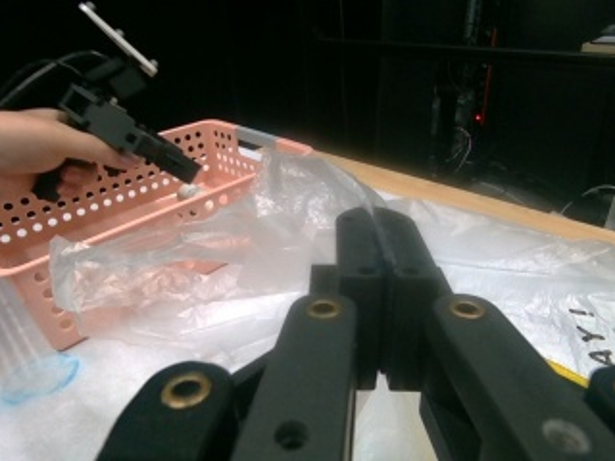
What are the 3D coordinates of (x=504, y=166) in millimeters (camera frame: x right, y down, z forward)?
(955, -312, 1954)

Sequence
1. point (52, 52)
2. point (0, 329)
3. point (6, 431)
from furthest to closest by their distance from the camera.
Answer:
1. point (52, 52)
2. point (0, 329)
3. point (6, 431)

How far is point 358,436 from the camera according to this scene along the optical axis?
23.7 cm

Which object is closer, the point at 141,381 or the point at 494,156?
the point at 141,381

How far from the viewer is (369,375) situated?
84 mm

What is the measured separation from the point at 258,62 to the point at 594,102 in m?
1.234

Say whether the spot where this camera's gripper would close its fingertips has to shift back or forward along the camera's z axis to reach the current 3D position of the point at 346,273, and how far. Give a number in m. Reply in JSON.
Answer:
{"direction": "back", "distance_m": 0.030}

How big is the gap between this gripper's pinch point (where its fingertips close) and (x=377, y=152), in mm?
1835

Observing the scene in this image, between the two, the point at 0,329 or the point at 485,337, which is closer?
the point at 485,337

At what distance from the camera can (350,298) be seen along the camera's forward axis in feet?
0.264

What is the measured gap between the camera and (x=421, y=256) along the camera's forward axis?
0.087 m

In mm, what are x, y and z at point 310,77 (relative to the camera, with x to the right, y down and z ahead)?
(13, -546, 1494)

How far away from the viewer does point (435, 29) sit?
1.702 m

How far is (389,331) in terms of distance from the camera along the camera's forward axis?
0.081 metres

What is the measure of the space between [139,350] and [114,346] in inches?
0.87

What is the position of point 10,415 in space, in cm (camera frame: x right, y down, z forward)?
(-19.2, 12.0, 28.4)

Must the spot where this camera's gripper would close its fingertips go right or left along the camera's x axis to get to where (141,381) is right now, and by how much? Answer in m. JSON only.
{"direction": "left", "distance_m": 0.131}

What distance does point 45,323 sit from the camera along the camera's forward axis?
12.37 inches

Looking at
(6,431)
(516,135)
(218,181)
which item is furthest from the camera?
(516,135)

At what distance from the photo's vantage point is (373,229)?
0.106m

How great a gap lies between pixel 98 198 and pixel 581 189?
68.04 inches

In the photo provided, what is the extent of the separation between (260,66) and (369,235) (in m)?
1.356

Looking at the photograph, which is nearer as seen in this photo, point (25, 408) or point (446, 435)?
point (446, 435)

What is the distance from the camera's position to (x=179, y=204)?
356 millimetres

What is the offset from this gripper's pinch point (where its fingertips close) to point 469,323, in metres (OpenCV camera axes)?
(0.010, 0.009, -0.045)

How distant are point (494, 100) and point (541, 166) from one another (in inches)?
16.27

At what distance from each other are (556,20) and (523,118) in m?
0.403
